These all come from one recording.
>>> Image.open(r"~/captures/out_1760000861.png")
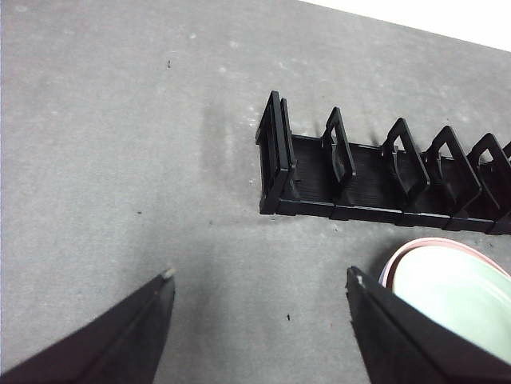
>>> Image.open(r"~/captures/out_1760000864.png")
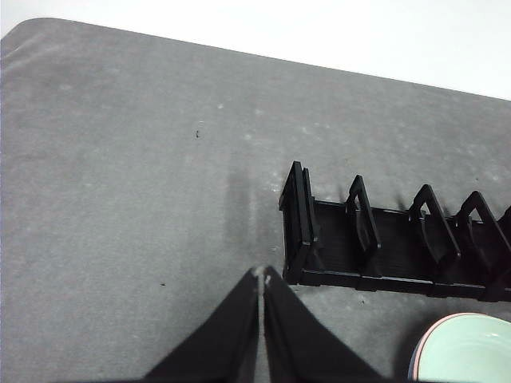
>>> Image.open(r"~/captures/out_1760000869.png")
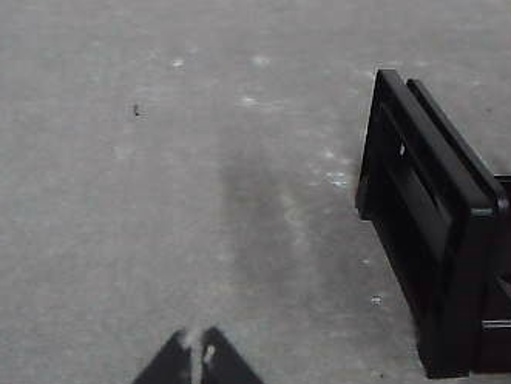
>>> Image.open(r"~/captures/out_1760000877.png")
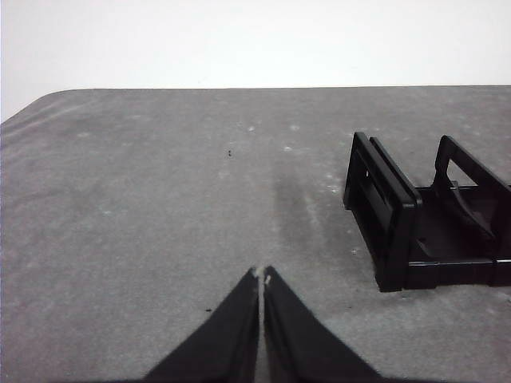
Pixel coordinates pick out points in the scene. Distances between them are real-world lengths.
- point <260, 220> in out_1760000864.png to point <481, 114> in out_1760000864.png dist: 23 inches
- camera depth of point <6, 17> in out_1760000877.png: 25 inches
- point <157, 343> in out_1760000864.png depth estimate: 13 inches
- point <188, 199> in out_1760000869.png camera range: 15 inches
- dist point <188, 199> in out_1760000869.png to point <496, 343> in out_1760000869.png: 7 inches
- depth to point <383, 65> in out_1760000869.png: 21 inches
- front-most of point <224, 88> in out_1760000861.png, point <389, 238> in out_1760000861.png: point <389, 238> in out_1760000861.png
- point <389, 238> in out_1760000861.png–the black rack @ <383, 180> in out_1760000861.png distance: 3 inches
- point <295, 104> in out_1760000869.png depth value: 19 inches
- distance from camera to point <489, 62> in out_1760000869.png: 22 inches
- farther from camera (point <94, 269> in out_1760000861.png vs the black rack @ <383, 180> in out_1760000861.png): the black rack @ <383, 180> in out_1760000861.png
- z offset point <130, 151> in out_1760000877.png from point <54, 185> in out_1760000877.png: 3 inches
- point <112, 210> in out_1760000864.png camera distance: 17 inches
